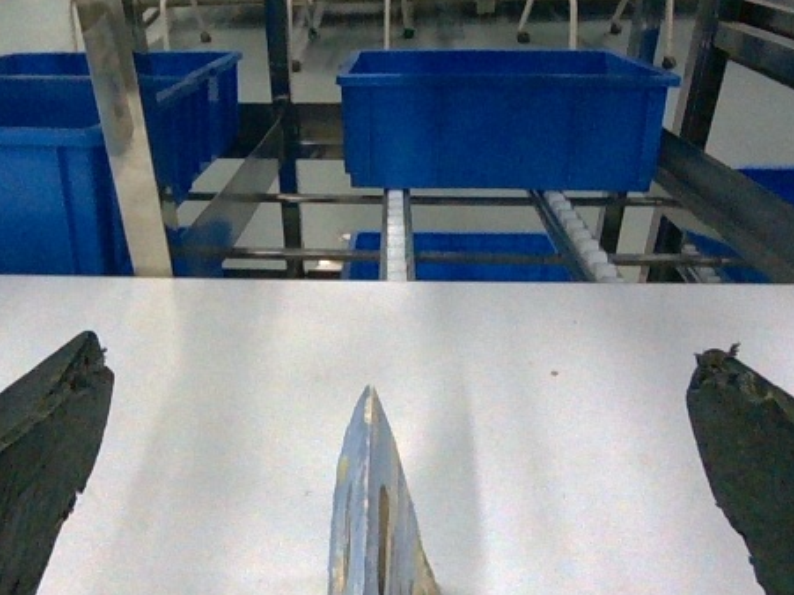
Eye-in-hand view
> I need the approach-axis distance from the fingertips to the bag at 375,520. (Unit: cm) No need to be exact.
I'd say 10 centimeters.
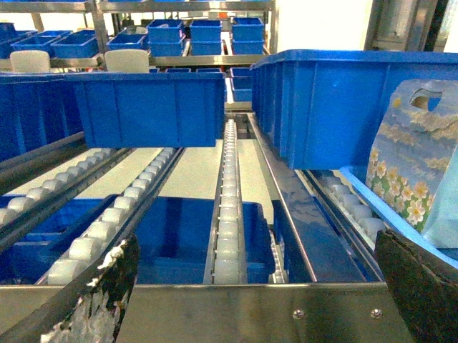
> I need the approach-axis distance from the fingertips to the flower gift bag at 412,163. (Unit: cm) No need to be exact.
I'd say 21 centimeters.
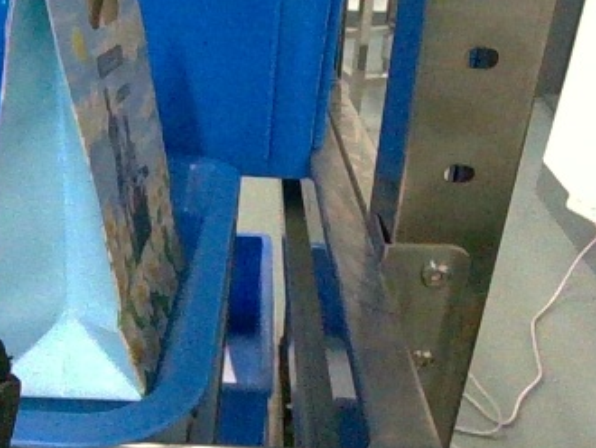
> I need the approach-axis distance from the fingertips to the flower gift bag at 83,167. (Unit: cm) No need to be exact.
I'd say 15 centimeters.
